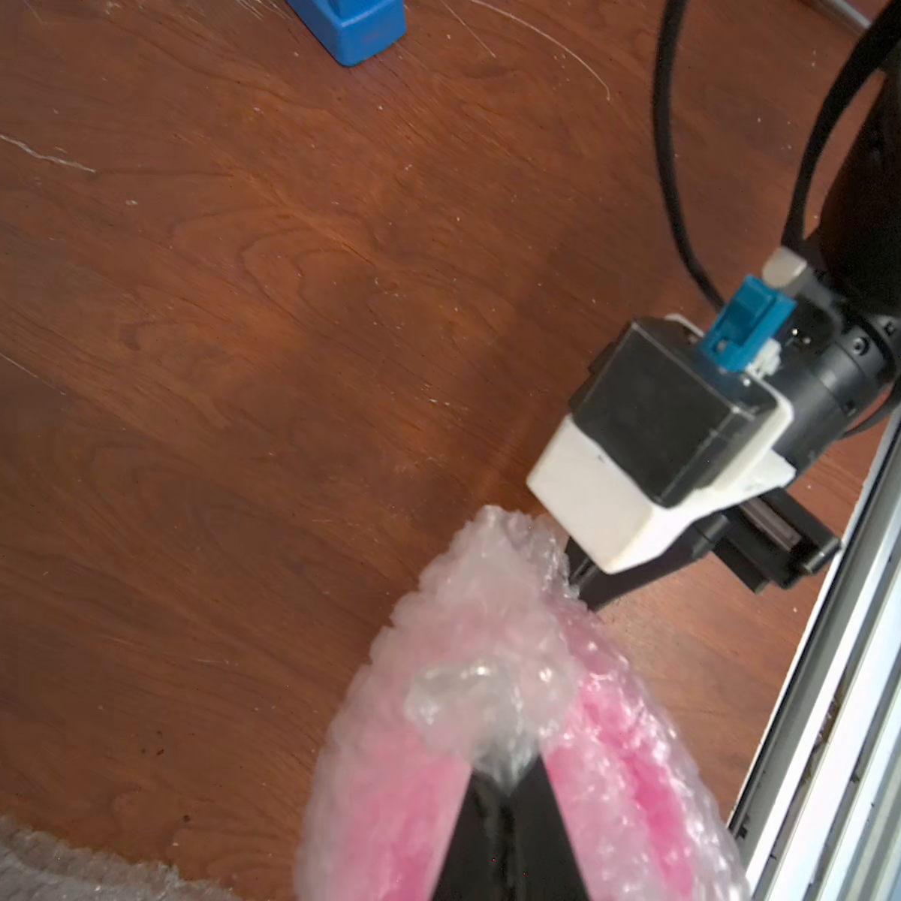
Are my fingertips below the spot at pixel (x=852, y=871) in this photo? No.
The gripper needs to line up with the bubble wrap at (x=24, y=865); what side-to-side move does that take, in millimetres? That's 230 millimetres left.
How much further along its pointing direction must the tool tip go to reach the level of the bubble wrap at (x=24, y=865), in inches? Around 2.7 inches forward.
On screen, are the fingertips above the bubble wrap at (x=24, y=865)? Yes.
